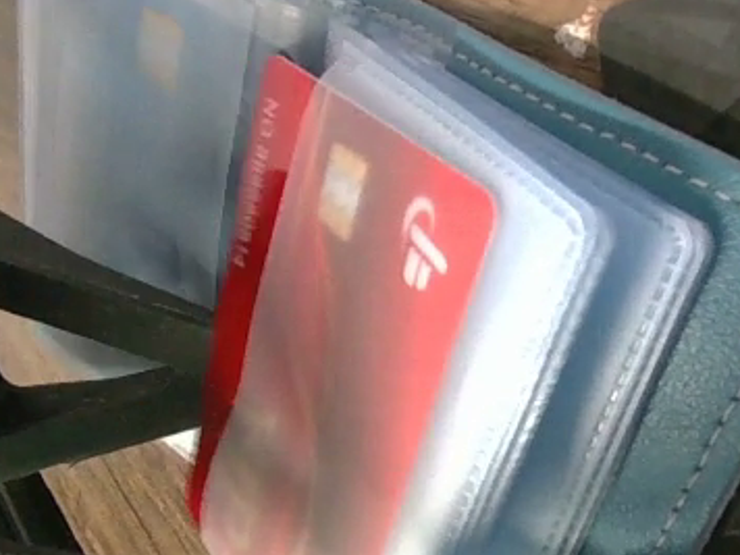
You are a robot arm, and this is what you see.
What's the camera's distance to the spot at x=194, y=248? 14.6 cm
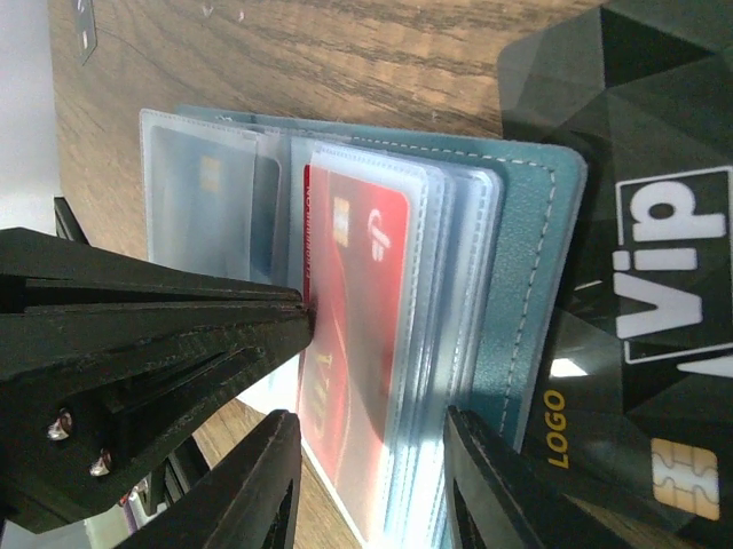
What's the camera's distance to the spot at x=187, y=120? 13.7 cm
